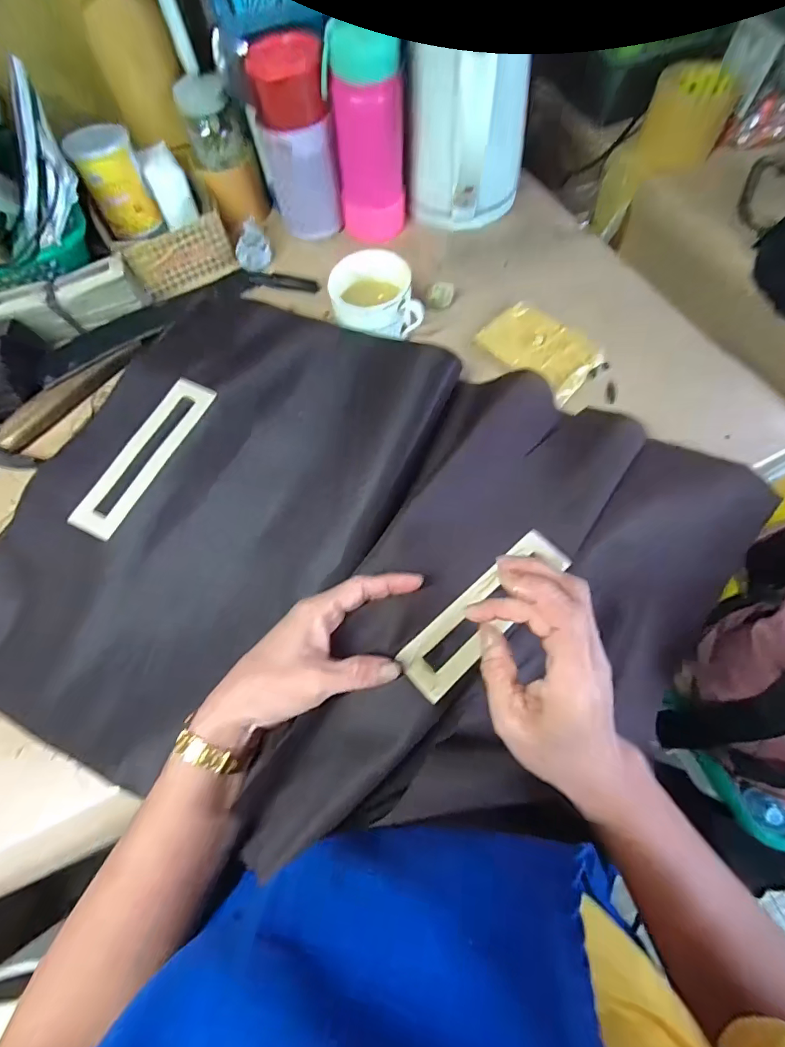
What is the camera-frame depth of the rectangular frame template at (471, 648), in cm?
34.6
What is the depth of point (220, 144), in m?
0.52
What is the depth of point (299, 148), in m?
0.49
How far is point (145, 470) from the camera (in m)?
0.40
